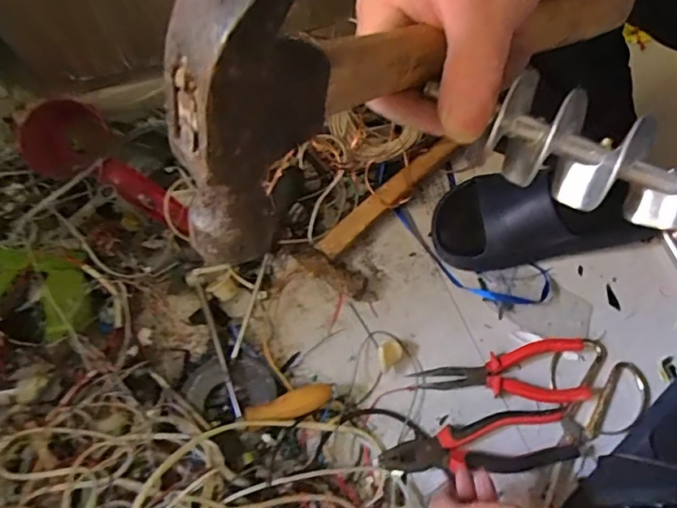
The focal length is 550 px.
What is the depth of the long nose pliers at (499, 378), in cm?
59.1
